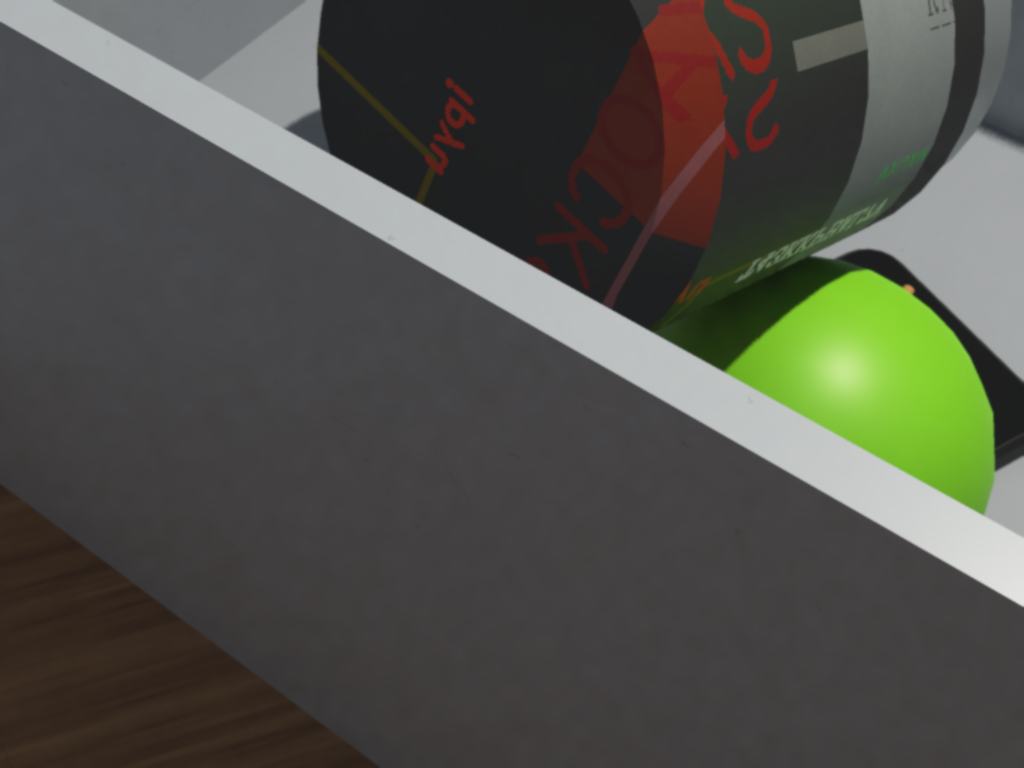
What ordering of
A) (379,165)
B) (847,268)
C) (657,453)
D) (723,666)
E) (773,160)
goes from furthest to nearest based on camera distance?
(847,268), (379,165), (773,160), (723,666), (657,453)

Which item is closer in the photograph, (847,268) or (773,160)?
(773,160)

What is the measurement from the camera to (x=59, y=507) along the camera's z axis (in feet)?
1.101

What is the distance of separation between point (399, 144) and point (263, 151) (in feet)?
0.211

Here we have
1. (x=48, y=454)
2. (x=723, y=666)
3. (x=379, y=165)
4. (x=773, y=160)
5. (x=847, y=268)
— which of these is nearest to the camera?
(x=723, y=666)

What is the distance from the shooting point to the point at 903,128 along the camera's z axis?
24.7 centimetres

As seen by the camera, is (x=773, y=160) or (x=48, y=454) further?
(x=48, y=454)

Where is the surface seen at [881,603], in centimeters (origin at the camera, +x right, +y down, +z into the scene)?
(3.8, 2.3, 15.5)

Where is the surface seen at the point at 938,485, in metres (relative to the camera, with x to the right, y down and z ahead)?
(0.076, 0.018, 0.266)

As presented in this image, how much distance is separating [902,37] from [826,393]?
6.2 cm

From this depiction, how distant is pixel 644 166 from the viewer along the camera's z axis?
0.688 feet

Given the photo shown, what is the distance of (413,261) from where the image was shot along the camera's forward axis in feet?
0.555

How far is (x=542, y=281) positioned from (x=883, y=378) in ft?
0.383

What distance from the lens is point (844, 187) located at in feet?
0.792

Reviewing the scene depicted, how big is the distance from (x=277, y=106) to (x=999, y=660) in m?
0.326

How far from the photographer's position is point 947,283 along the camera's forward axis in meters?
0.389

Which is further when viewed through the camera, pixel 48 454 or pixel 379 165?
pixel 48 454

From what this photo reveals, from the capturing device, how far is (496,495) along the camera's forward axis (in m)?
0.195

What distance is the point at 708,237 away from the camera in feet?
0.701

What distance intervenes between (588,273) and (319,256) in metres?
0.054

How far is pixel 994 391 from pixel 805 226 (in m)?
0.138

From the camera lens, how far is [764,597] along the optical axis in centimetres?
16.9

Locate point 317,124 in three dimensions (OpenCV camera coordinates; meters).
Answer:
(-0.056, -0.075, 0.428)
